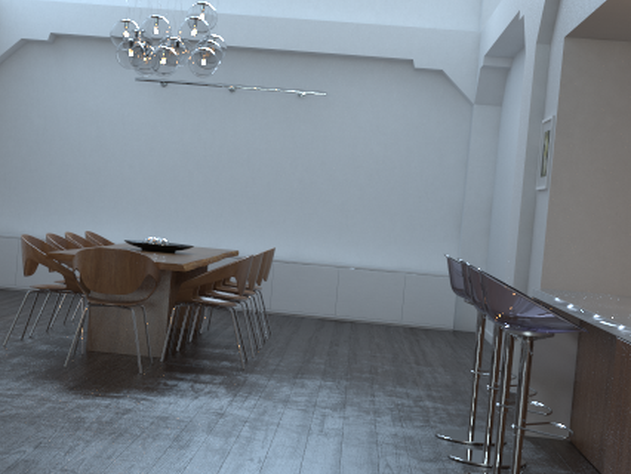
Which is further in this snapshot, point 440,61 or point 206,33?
point 440,61

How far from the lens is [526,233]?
9692 mm

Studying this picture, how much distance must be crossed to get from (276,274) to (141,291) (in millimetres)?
5085

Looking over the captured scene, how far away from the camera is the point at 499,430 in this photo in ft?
20.1

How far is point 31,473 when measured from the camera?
541 cm

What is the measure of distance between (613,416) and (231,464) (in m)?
1.82

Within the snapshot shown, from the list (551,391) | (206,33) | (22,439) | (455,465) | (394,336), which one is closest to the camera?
(22,439)

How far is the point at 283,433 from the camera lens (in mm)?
6994

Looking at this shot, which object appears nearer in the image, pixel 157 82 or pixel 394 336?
pixel 394 336

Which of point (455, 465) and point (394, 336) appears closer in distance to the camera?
point (455, 465)

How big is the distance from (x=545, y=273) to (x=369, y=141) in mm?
6422

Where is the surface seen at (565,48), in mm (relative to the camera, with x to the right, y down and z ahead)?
(1668, -1266, 8978)

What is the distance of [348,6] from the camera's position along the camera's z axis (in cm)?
1520

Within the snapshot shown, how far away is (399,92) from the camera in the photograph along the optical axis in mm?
15193

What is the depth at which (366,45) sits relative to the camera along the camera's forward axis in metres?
14.9

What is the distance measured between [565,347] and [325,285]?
23.7 feet

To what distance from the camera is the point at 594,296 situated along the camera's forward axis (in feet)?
23.7

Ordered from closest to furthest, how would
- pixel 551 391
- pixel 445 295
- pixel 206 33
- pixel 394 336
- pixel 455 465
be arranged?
pixel 455 465
pixel 551 391
pixel 206 33
pixel 394 336
pixel 445 295

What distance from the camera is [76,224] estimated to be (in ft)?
50.3

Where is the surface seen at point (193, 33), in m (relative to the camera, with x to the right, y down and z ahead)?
(-0.91, -1.51, 9.76)

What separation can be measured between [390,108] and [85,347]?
6.25m

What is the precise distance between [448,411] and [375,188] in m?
6.99

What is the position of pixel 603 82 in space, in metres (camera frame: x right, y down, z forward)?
(1.92, -1.04, 8.97)
